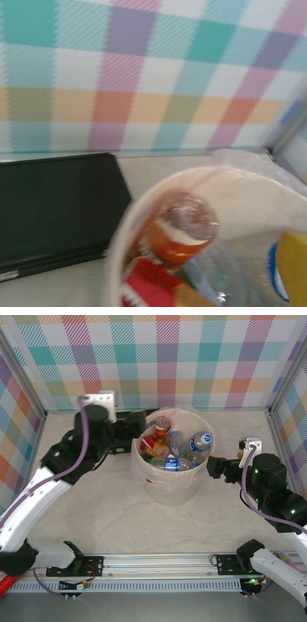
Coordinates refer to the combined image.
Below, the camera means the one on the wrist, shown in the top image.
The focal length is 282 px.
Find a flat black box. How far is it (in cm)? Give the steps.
Position in the image: (37, 206)
Edge pixels: (39, 159), (50, 270)
Apparent span = √((50 - 39)² + (270 - 159)²) = 112 px
Real span ≈ 20.4 cm
Distance from the camera = focal length · real span / apparent span = 282 · 20.4 / 112 = 51.4 cm
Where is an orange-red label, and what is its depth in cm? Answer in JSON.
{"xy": [170, 245], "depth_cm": 26.5}
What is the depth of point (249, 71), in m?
0.662
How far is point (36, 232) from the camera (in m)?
0.446
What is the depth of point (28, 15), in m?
0.454
